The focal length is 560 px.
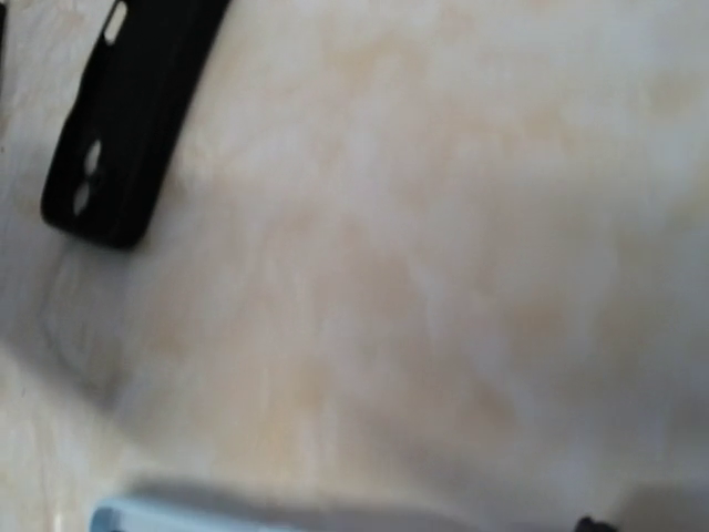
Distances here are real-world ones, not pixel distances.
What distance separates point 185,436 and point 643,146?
144 mm

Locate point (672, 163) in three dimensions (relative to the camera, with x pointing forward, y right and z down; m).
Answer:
(0.101, 0.063, -0.020)

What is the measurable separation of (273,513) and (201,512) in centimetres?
2.8

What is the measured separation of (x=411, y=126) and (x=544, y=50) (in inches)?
1.46

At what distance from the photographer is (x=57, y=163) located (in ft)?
0.753

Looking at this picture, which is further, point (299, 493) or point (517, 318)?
point (299, 493)

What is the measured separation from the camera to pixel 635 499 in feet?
0.303

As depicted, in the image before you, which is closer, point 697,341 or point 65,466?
point 697,341

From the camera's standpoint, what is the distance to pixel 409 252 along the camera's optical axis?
5.18 inches

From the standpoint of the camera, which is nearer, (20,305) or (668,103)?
(668,103)

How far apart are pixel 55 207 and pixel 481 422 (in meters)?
0.203

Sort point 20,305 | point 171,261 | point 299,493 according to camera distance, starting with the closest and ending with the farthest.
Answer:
point 299,493 < point 171,261 < point 20,305

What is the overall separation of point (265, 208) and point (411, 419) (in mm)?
75

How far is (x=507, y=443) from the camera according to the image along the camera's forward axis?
10.9 cm

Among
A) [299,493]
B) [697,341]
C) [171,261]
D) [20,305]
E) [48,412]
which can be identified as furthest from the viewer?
[20,305]

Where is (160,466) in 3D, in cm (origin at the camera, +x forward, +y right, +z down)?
(16.7, -5.9, 6.3)

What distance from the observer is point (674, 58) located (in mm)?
104

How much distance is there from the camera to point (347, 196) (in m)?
0.146

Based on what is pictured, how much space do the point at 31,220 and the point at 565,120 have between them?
25.3 cm

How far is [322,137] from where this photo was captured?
155mm

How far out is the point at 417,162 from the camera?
13.6 cm

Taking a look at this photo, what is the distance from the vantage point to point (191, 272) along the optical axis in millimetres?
176

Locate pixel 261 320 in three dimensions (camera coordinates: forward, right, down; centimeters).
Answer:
(15.4, -2.4, 1.5)
